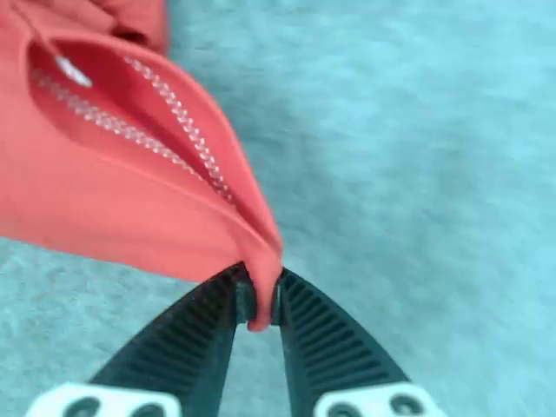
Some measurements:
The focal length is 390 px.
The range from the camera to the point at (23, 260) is 19 cm.
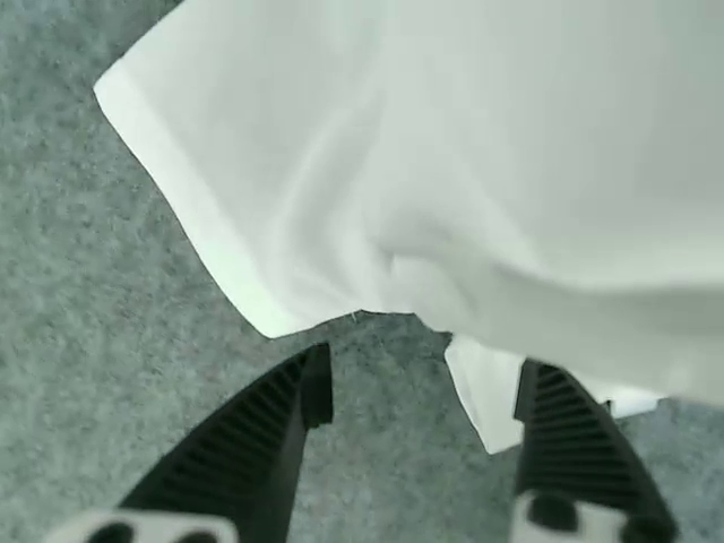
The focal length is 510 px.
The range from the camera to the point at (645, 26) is 13 cm.
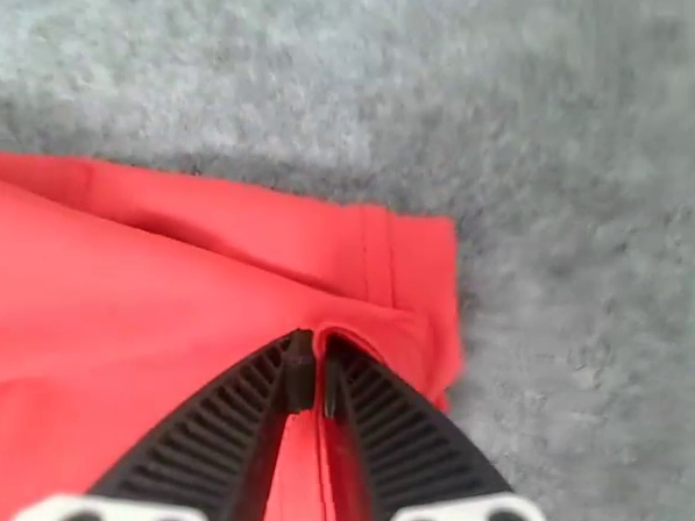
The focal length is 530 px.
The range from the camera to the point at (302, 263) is 15 cm.
